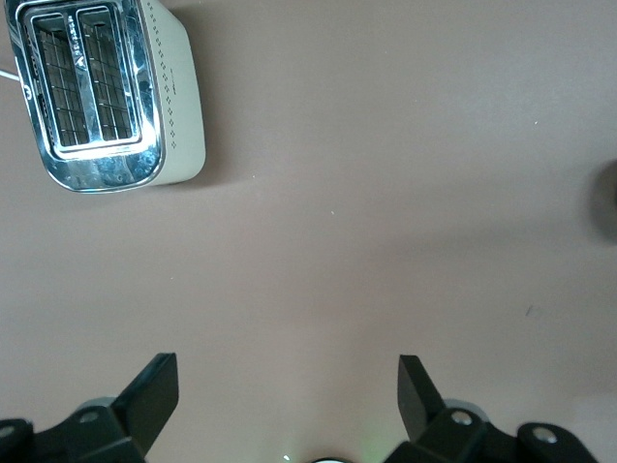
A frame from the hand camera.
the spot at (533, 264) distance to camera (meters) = 0.615
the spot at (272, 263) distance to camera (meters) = 0.636
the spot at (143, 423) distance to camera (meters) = 0.123
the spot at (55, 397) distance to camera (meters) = 0.704
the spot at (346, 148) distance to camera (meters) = 0.595
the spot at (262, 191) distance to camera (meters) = 0.615
